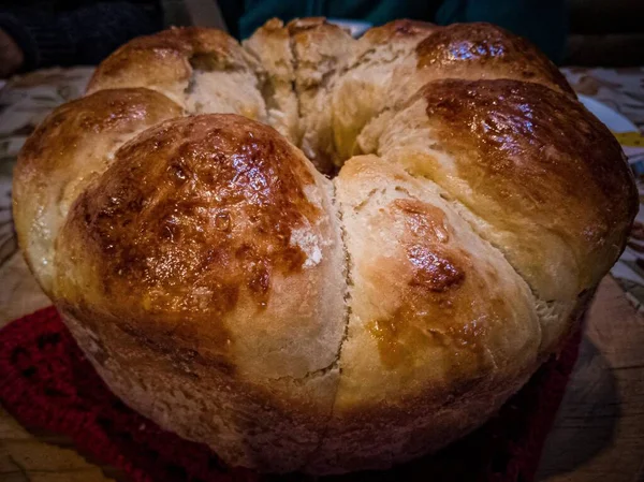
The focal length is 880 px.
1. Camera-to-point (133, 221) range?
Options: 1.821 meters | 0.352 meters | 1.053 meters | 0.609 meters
0.352 meters
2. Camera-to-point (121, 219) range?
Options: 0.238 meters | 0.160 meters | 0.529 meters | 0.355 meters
0.355 meters
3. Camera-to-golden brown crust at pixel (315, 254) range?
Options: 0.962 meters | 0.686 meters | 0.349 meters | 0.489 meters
0.349 meters
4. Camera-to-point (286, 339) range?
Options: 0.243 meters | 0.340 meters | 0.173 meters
0.340 meters
